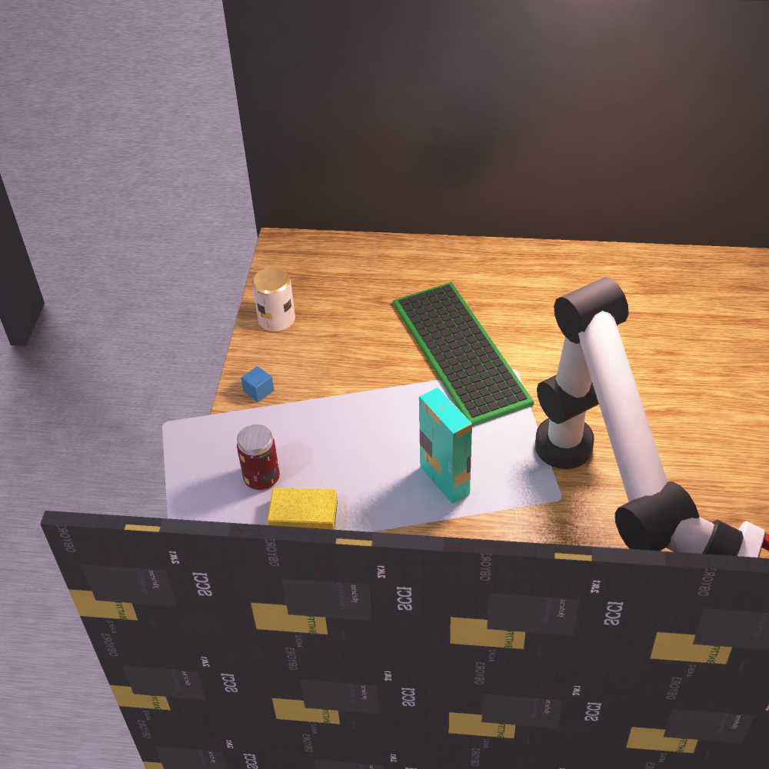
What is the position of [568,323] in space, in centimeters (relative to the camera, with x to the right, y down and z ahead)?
(28.3, -9.4, 177.3)

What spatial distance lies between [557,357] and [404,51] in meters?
0.64

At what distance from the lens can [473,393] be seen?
6.994 ft

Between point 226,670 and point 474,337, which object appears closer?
point 226,670

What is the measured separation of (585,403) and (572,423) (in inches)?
2.16

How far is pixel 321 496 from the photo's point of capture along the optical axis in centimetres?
196.2

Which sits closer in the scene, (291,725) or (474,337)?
(291,725)

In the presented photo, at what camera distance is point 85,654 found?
8.192 feet

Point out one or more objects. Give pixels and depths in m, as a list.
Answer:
- sponge [303, 507]: 1.947 m
- can [274, 299]: 2.216 m

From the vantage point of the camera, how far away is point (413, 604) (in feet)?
4.69

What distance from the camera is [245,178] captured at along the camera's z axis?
3616 mm

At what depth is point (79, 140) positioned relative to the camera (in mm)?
3786

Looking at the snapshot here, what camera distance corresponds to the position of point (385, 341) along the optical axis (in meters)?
2.26

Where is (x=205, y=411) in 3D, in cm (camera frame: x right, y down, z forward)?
(-45.8, 6.8, 296.3)

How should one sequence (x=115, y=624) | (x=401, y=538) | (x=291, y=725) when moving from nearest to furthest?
(x=401, y=538) < (x=115, y=624) < (x=291, y=725)

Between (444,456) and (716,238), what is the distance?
86.7 cm

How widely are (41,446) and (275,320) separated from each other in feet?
3.14

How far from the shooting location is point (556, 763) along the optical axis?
5.624 ft
